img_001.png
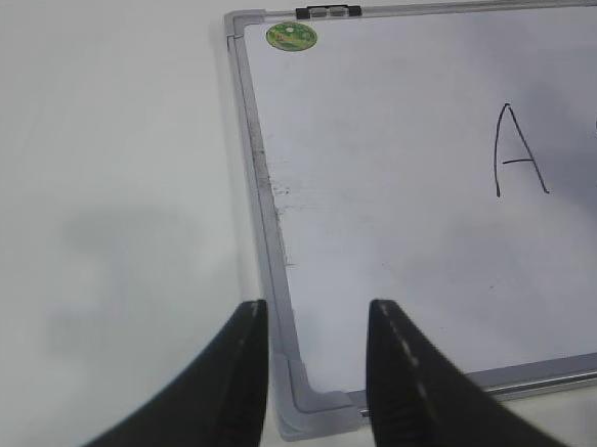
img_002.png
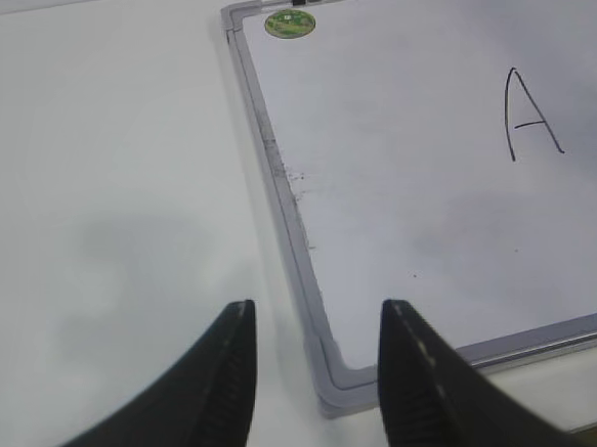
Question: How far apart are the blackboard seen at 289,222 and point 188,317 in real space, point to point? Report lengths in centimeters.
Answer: 9.8 cm

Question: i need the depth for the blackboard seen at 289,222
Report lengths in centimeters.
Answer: 37.8 cm

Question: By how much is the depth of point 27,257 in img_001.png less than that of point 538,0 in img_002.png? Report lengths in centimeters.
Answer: 17.5 cm

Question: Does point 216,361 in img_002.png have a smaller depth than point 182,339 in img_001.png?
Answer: yes

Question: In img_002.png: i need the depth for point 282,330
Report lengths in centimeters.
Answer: 33.5 cm

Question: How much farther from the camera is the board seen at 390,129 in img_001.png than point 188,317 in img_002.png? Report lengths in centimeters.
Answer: 10.5 cm

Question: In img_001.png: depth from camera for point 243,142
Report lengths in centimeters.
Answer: 43.9 cm

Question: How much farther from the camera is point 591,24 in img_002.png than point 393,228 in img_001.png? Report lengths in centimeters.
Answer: 12.7 cm

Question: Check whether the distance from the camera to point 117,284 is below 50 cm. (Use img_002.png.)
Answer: yes

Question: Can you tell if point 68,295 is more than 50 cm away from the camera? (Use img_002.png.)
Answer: no

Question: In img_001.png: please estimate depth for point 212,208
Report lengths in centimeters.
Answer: 39.6 cm

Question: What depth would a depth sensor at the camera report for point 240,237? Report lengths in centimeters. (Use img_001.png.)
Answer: 38.0 cm

